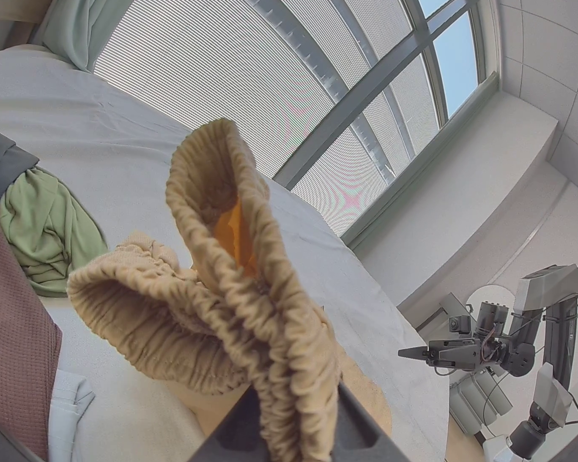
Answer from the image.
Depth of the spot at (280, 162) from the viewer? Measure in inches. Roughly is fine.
60 in

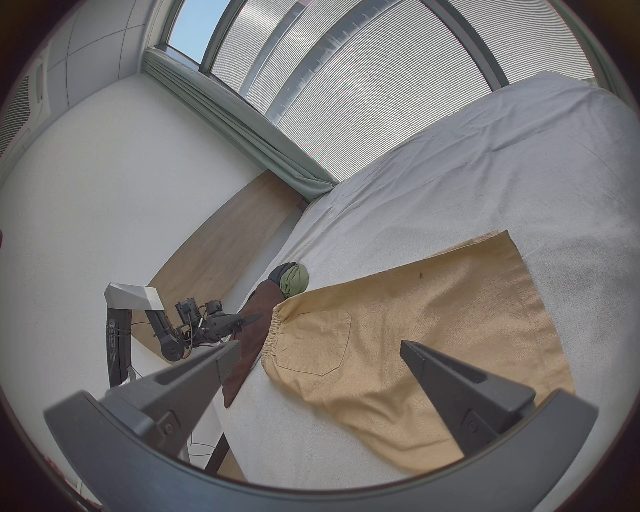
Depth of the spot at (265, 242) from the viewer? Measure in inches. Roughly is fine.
45 in

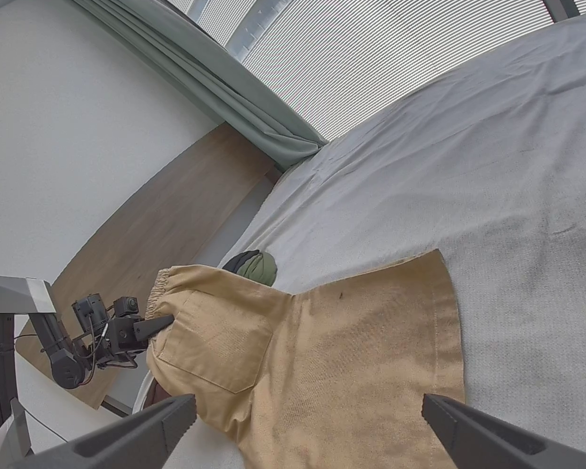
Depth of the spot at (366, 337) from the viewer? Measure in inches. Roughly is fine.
9 in

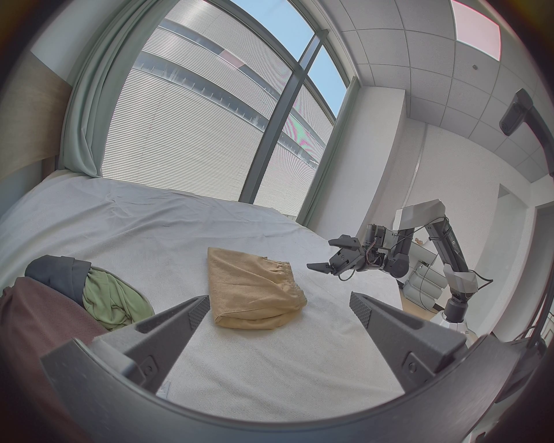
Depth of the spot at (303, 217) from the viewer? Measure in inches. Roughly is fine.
85 in

